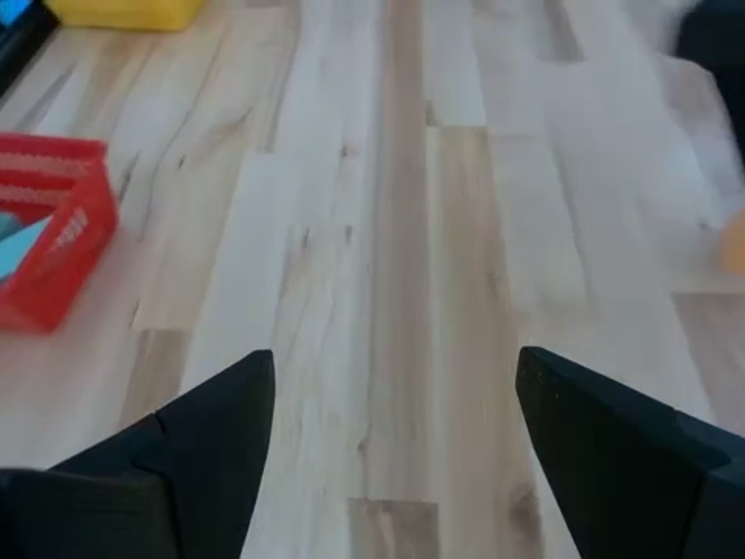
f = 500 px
Does the red bin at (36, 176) lie closer than 7 inches to the tips of the claw?
No.

